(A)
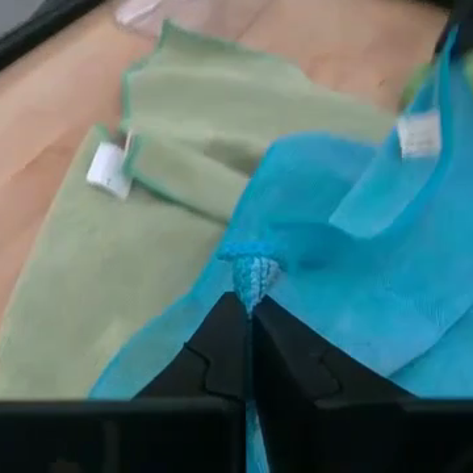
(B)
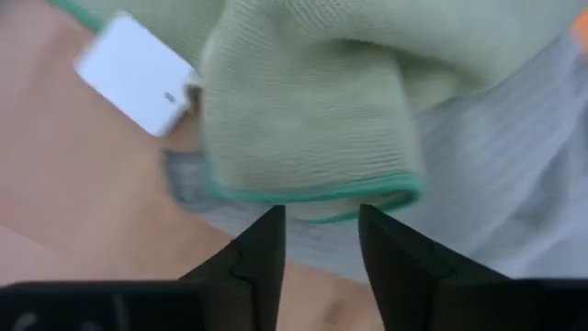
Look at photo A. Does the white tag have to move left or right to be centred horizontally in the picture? right
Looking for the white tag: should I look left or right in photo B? left
